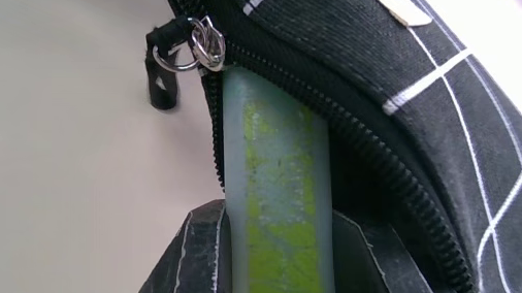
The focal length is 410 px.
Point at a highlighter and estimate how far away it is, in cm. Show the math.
Pixel: (278, 233)
Endpoints: (231, 240), (331, 236)
Size in pixels = sqrt((331 - 231)^2 + (240 - 236)^2) = 100 px
Real size: about 2.1 cm
Depth = focal length * real size / size in pixels = 410 * 2.1 / 100 = 8.6 cm
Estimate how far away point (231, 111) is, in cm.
9.1
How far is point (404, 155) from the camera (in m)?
0.075
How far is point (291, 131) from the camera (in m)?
0.088
